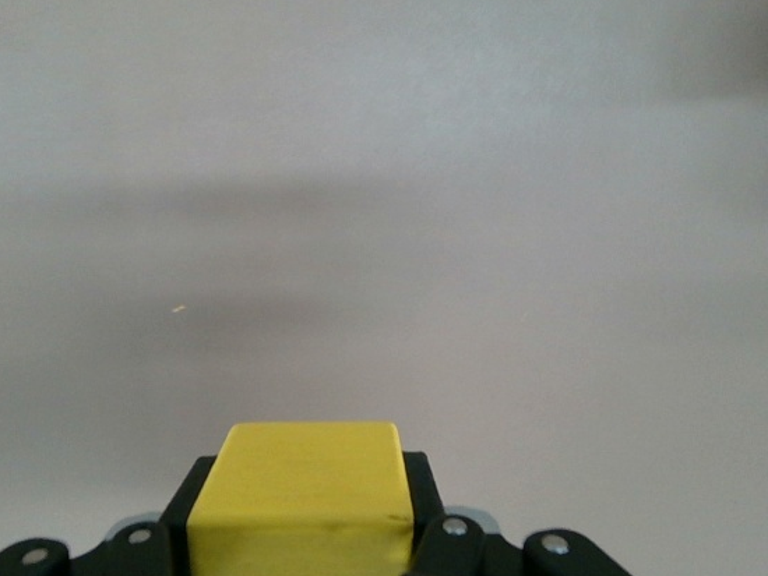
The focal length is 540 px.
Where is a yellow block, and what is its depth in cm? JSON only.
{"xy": [302, 516], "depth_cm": 12.0}
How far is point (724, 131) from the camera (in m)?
0.434
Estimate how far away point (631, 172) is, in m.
0.445
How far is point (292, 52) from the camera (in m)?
0.431
